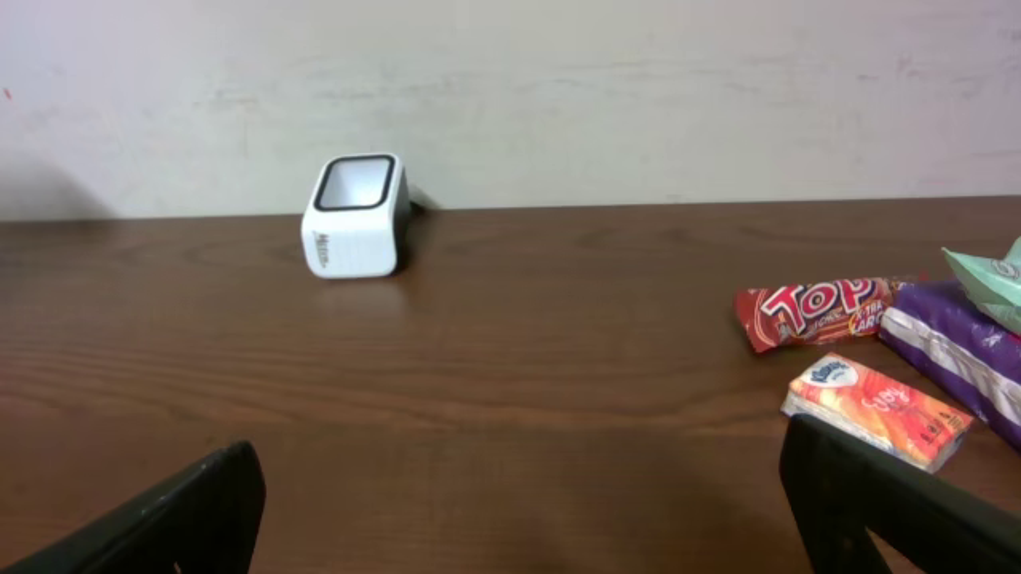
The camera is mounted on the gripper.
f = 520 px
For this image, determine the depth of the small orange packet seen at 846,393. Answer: 28.5 cm.
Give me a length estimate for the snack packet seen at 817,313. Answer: 10.1 cm.
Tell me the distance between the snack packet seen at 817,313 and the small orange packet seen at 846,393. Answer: 8.0 cm.
